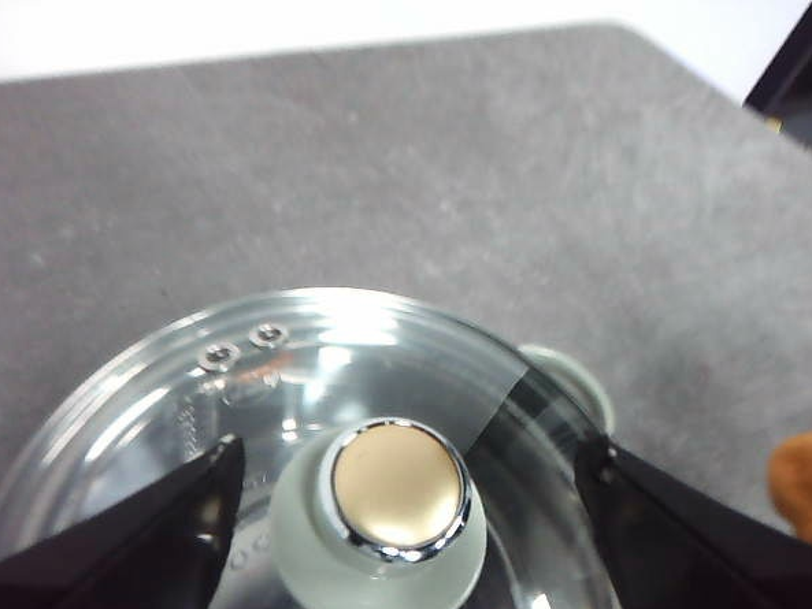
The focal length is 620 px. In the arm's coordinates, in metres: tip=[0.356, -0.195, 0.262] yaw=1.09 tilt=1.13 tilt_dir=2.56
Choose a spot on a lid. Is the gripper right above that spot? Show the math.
Lid: at (295, 372)
Spot straight below the gripper: (373, 558)
Error right in the image ≈ -0.031 m
Error up in the image ≈ 0.105 m
Image right, in the arm's axes = (cos(yaw), sin(yaw)) = (cos(1.09), sin(1.09)) = (0.462, 0.887)
Image up, in the arm's axes = (-sin(yaw), cos(yaw)) = (-0.887, 0.462)
Move = error right · image right + error up · image up = -0.031 · (0.462, 0.887) + 0.105 · (-0.887, 0.462) = (-0.107, 0.021) m
New position = tip + move = (0.356, -0.195) + (-0.107, 0.021) = (0.249, -0.174) m
Length of the move = √((-0.107)² + 0.021²) = 0.109 m
Lined up (within 0.02 m)? 0.109 ≥ 0.02, so no
